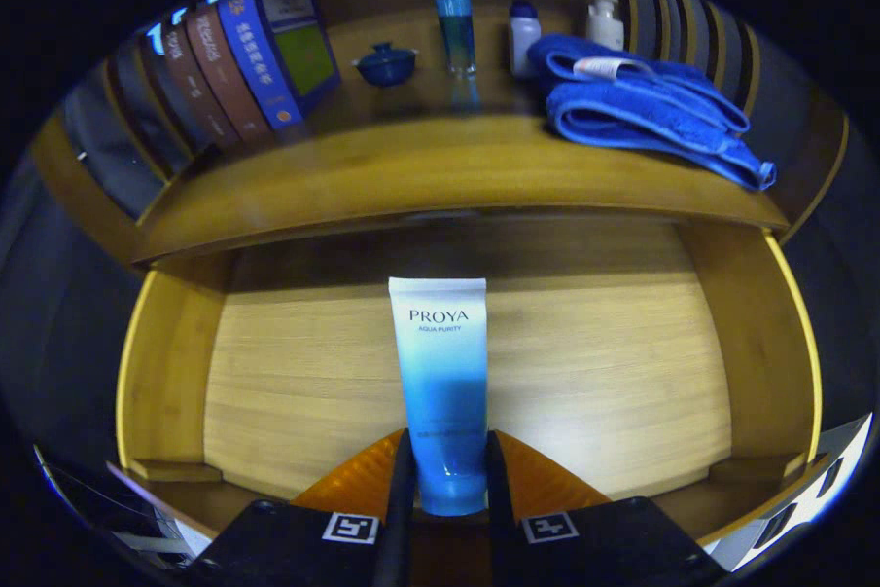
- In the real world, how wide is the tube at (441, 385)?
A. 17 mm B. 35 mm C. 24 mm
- B
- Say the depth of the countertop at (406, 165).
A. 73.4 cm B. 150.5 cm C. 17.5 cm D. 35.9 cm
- C
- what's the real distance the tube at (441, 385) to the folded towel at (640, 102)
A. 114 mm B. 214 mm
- B
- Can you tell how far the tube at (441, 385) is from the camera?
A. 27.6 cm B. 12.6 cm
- B
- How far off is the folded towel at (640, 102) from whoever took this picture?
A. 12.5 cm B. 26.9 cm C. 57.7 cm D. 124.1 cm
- A
